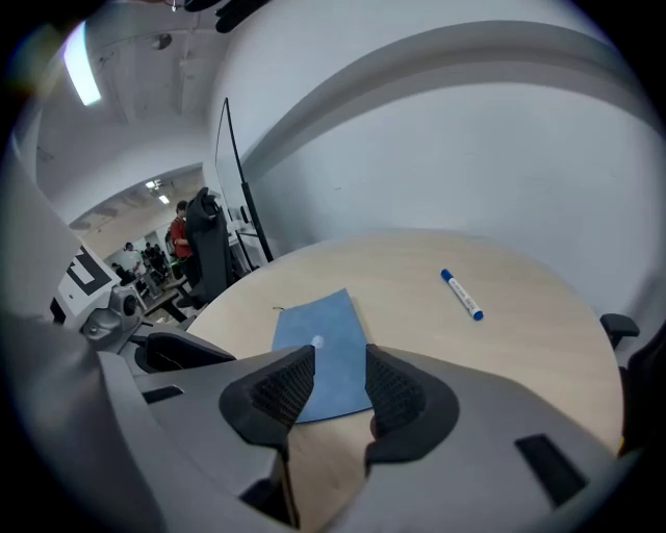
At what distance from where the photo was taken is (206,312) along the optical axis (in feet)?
1.329

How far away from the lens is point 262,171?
4.378 feet

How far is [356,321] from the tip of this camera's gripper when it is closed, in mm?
151

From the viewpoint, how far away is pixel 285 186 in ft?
3.990

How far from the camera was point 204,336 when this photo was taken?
0.989ft

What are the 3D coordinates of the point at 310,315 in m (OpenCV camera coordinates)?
(-0.047, 0.093, 0.288)

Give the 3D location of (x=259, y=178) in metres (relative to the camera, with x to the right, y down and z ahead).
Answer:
(-0.792, -0.920, 1.428)

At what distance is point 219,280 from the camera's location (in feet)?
2.110

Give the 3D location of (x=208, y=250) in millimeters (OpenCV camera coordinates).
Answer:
(-659, -84, 688)

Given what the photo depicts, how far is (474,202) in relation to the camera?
46.9 cm

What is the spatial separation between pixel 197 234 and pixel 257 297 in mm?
773

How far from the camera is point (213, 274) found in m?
0.683

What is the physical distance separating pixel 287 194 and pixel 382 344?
4.422 feet

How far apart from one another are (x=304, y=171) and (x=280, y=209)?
537 millimetres

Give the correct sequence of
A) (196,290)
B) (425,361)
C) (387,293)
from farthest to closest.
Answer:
(196,290), (387,293), (425,361)

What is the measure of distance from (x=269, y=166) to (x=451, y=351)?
166.5cm

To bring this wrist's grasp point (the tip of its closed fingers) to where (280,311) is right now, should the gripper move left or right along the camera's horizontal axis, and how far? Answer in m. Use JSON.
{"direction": "left", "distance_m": 0.114}

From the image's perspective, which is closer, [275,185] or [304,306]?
[304,306]

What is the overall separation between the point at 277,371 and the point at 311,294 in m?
0.316

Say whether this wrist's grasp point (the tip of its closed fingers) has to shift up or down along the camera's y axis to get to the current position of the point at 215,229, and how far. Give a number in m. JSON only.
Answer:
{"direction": "up", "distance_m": 0.215}

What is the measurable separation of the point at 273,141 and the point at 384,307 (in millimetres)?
1393

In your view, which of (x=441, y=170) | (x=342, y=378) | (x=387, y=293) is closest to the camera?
(x=342, y=378)

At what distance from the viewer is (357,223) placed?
2.989 feet

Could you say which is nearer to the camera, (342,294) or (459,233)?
(342,294)

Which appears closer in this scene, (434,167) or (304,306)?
(304,306)

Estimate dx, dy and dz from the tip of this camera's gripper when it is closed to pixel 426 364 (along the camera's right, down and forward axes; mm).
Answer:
(54, -2, -40)

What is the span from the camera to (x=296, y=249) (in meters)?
1.532
